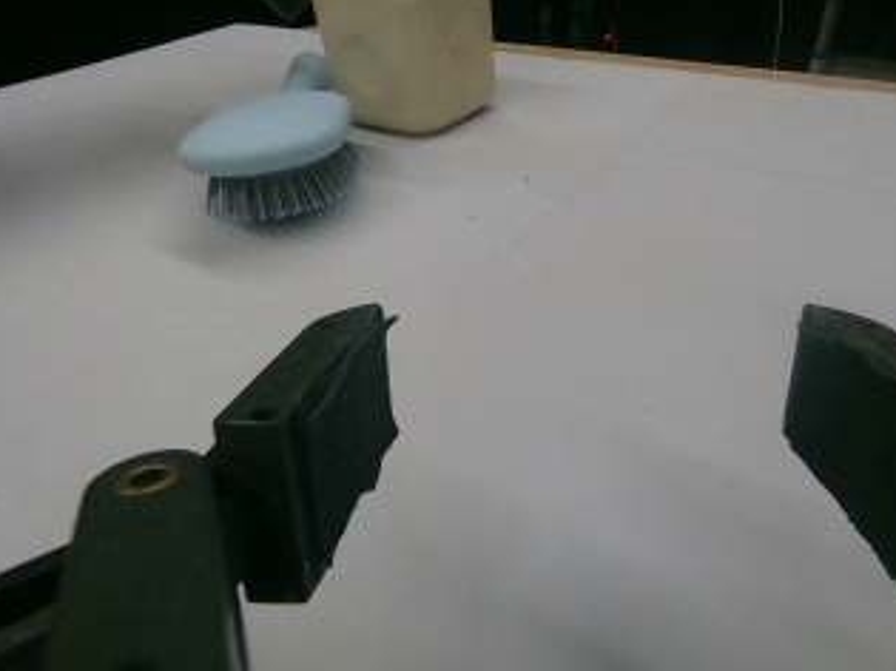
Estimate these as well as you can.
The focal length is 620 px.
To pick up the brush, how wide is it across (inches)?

2.8

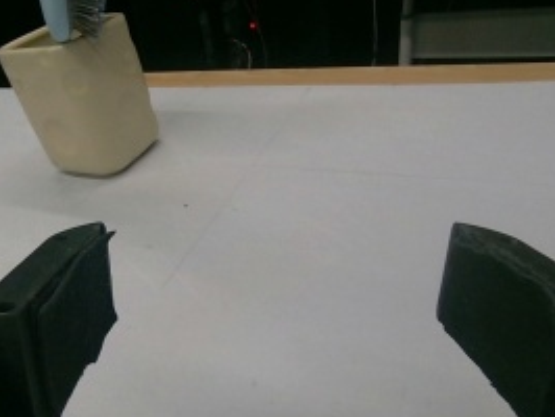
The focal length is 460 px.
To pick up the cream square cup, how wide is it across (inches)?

3.7

